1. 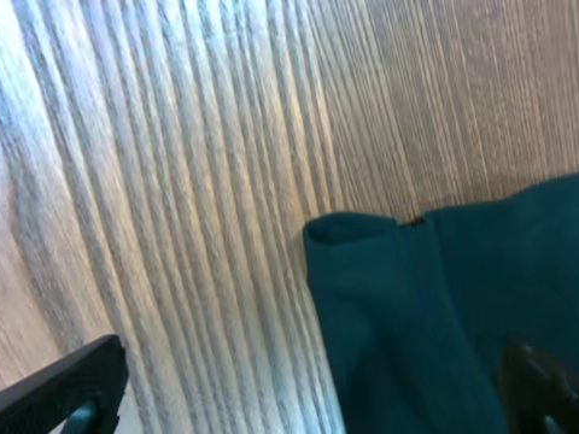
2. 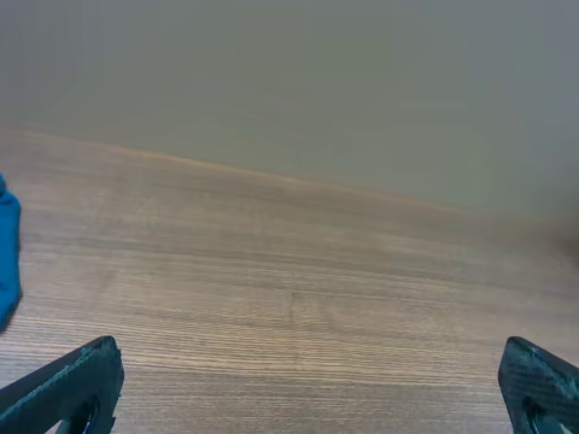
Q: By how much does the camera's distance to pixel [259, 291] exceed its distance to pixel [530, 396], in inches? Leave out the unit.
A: 11.8
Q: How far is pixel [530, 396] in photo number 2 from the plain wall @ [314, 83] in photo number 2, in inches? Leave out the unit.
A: 21.1
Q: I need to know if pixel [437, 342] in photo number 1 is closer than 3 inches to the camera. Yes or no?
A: No.
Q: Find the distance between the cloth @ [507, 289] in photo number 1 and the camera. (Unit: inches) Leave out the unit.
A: 7.1
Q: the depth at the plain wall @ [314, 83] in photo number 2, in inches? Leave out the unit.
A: 22.2
